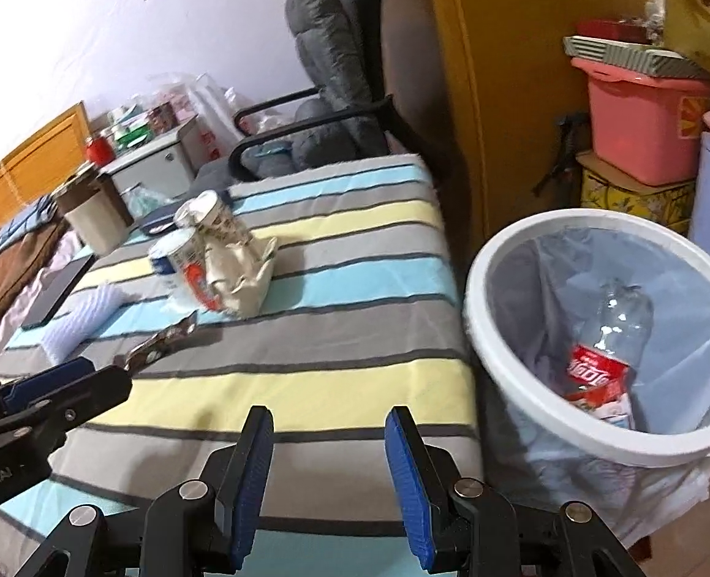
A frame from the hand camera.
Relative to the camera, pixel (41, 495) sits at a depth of 17 cm.
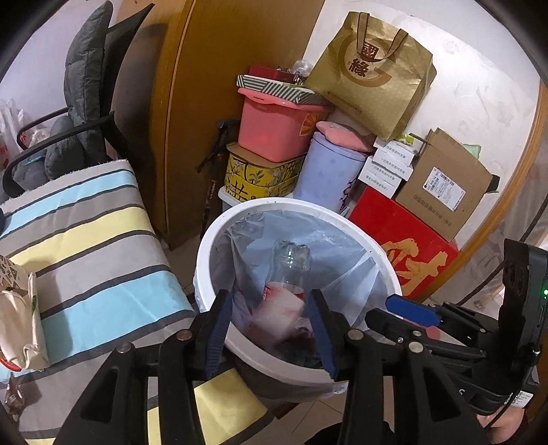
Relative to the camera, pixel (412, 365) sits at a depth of 5 cm.
